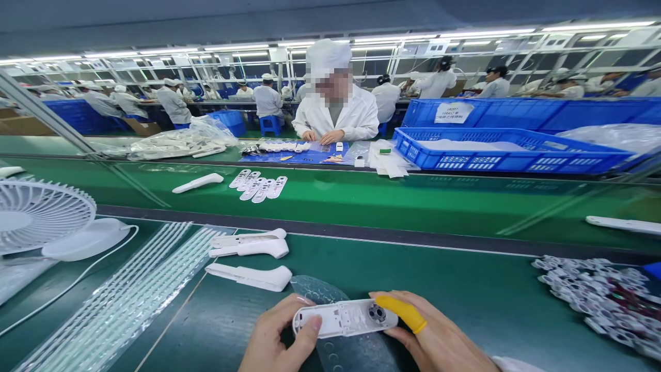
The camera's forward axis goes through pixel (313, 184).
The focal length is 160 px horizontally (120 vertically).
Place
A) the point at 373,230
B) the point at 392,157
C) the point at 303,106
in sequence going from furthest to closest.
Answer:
the point at 303,106
the point at 392,157
the point at 373,230

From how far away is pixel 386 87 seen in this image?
2.382 m

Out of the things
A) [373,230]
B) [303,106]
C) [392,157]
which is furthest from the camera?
[303,106]

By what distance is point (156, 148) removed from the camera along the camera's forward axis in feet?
2.234

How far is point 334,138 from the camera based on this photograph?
0.846m

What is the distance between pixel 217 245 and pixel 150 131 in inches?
187.00

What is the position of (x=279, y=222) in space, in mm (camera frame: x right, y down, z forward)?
(-80, 119, 377)

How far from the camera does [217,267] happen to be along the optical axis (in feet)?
0.894

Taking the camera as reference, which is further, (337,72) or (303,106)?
(303,106)

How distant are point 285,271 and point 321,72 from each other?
0.935 metres

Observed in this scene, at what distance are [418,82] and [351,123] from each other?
250.6 centimetres

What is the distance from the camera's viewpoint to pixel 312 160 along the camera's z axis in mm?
674

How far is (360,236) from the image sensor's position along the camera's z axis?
331 millimetres

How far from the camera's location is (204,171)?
857mm

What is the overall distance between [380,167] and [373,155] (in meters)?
0.149

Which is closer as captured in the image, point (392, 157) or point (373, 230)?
point (373, 230)

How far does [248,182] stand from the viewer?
20.86 inches

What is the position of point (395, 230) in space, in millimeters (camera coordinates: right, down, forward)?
(176, 134, 347)

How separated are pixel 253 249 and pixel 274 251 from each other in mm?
39

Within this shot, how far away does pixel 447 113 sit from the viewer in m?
1.353

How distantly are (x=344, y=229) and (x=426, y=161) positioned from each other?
453 millimetres

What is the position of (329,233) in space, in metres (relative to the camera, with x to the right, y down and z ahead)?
(0.032, 0.138, 0.341)
